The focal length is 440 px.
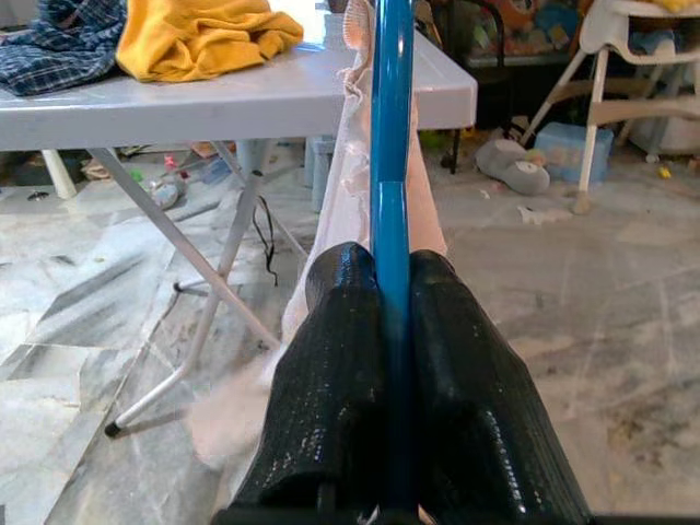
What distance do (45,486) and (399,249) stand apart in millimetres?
1148

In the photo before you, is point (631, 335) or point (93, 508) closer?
point (93, 508)

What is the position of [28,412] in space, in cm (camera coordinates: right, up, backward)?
(-76.8, -37.1, -105.8)

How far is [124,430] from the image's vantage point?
1.006 metres

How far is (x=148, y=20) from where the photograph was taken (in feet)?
1.629

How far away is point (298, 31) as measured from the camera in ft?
2.033

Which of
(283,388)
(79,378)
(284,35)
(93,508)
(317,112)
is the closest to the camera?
(283,388)

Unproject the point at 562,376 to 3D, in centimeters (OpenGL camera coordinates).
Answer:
(52.3, -29.1, -107.6)

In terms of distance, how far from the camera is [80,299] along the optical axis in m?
1.398

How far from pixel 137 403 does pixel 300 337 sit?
108.5 cm

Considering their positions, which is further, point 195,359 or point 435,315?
point 195,359

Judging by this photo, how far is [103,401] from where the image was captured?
1075mm

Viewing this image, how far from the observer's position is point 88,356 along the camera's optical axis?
47.21 inches

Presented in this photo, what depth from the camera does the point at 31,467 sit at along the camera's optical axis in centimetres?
94.8

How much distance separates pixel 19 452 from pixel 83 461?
15.7cm

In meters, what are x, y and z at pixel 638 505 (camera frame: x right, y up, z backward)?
(0.546, -0.467, -0.832)

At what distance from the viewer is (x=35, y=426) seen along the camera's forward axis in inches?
40.52

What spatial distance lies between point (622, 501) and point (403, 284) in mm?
1022

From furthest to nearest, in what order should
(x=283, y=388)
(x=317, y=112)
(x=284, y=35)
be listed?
(x=284, y=35) → (x=317, y=112) → (x=283, y=388)

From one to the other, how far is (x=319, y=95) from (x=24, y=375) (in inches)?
46.14

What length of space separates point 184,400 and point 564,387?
916 millimetres

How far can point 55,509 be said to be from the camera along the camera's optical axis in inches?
34.51
